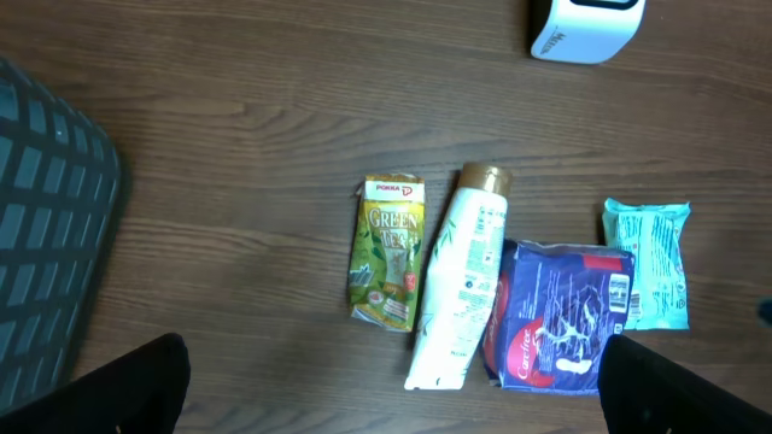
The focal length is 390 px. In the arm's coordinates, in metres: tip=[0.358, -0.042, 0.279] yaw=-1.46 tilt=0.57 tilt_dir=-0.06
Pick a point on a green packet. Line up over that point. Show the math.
Green packet: pixel (384, 270)
Where the gripper would land: (354, 285)
Gap right in the image ≈ 0.026 m
Gap up in the image ≈ 0.014 m
Image right, in the arm's axes = (cos(yaw), sin(yaw)) = (cos(-1.46), sin(-1.46)) = (0.111, -0.994)
Image up, in the arm's axes = (-sin(yaw), cos(yaw)) = (0.994, 0.111)
Move = gap right × image right + gap up × image up = 0.026 × (0.111, -0.994) + 0.014 × (0.994, 0.111) = (0.017, -0.024) m
Target = tip + move = (0.358, -0.042) + (0.017, -0.024) = (0.375, -0.066) m
Distance to move = √(0.017² + (-0.024)²) = 0.029 m
Lined up to begin with (within 0.02 m)? 0.029 ≥ 0.02, so no
